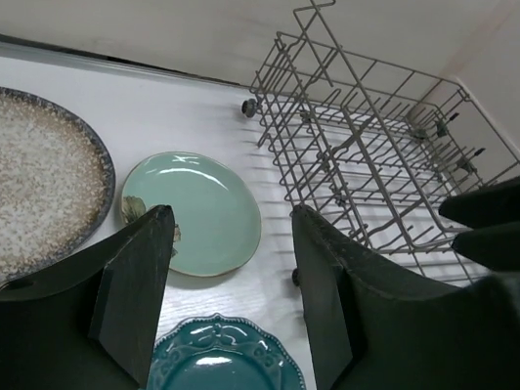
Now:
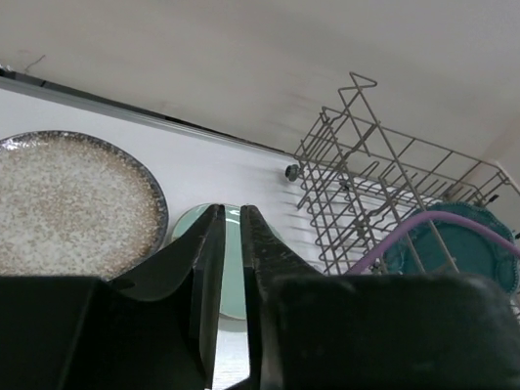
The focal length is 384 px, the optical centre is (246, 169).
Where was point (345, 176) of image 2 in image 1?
[306, 107]
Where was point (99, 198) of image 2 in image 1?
[30, 163]
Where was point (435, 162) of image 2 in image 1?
[397, 84]
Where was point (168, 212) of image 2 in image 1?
[114, 169]
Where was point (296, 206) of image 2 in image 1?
[257, 144]
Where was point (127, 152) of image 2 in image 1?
[58, 104]
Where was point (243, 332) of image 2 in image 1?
[215, 286]
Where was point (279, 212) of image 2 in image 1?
[238, 153]
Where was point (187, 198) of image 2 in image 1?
[136, 151]
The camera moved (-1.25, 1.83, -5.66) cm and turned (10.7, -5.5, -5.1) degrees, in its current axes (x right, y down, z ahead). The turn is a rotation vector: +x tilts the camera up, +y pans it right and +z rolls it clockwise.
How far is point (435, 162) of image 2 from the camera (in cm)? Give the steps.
Match in image 1: (397, 84)
Lens distortion: small
With the camera's turn undone = (397, 84) rotated by (-10.7, 5.5, 5.1) degrees = (442, 171)
Shift in y = 171 - 162 = 9 px, too small to triangulate
Estimated depth ~ 97.0 cm
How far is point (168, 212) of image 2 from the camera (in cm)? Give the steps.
Match in image 1: (114, 169)
Lens distortion: small
With the camera's turn undone = (114, 169) rotated by (-10.7, 5.5, 5.1) degrees = (150, 230)
Shift in x = 150 - 168 = -18 px
Pixels from centre = 150 - 246 = -96 px
Depth = (focal length * move right - pixels from centre * move ahead) / shift = (384 * (-1.25) - (-96) * (-5.66)) / (-18) = (-480 - 543.36) / (-18) = -1023.36 / (-18) = 56.9 cm
